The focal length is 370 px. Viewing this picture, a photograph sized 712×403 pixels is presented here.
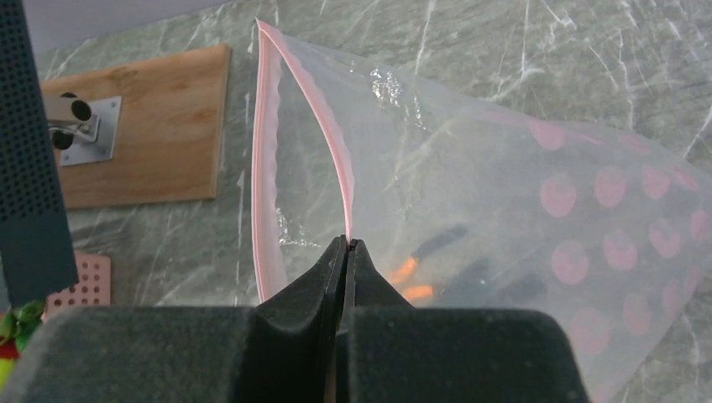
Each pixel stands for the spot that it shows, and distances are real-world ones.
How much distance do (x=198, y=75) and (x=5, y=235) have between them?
35.4cm

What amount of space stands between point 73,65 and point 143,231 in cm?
34.8

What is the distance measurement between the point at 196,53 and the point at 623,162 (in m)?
0.55

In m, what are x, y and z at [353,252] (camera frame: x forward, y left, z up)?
(0.123, 0.003, -0.018)

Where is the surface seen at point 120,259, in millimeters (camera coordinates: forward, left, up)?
(487, 326, -80)

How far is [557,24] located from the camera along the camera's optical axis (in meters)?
0.40

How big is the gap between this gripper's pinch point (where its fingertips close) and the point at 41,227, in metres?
0.22

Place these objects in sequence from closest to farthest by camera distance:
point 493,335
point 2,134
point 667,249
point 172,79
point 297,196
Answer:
1. point 493,335
2. point 2,134
3. point 667,249
4. point 297,196
5. point 172,79

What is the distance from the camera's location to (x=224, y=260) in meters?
0.44

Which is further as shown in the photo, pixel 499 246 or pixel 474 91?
pixel 474 91

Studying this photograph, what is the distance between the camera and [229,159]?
475 mm

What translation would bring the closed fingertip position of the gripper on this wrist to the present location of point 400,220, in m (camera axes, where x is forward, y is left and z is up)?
(0.249, -0.047, -0.004)

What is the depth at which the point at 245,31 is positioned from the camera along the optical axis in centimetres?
51.9

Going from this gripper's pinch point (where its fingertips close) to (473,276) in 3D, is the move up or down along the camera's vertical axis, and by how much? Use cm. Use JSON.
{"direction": "down", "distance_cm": 5.7}

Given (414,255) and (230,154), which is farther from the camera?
(230,154)

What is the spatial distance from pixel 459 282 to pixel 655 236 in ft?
0.58

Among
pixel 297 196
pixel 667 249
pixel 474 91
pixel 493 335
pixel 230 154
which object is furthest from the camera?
pixel 230 154

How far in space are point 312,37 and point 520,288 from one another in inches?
15.58

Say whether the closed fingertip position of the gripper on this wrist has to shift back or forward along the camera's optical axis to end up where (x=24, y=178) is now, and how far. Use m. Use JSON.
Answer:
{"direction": "forward", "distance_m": 0.079}

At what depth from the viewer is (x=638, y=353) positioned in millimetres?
311

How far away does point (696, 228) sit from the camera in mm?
317

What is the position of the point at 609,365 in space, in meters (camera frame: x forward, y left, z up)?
(0.312, -0.214, -0.144)

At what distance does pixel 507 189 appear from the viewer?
37.3 cm

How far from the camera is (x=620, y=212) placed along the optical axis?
13.09 inches

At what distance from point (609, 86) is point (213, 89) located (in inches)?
18.71

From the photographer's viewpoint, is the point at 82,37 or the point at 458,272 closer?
the point at 458,272

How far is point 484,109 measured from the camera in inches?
15.75
